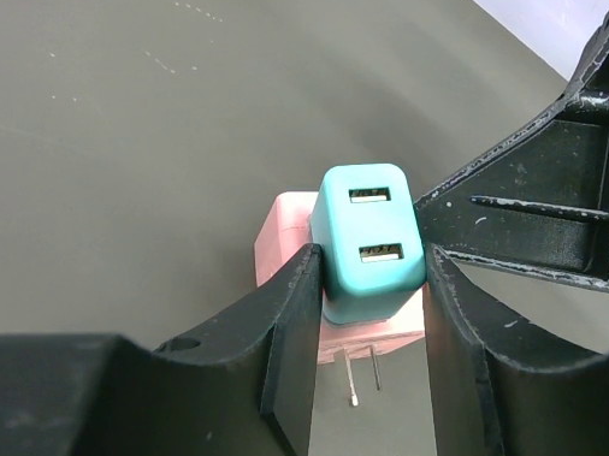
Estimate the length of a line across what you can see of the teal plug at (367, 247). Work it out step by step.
True size ≈ 4.7 cm
Edges: (354, 165), (379, 319)
Size in pixels = √((379 − 354)² + (319 − 165)²) = 156 px
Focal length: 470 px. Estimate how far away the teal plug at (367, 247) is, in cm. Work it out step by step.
Distance = focal length × true size / size in pixels = 470 × 4.7 / 156 = 14.2 cm
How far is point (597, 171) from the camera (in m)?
0.162
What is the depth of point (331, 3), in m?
0.328
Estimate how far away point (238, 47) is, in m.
0.280
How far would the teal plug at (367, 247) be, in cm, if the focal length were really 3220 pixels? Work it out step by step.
Distance = focal length × true size / size in pixels = 3220 × 4.7 / 156 = 97.0 cm
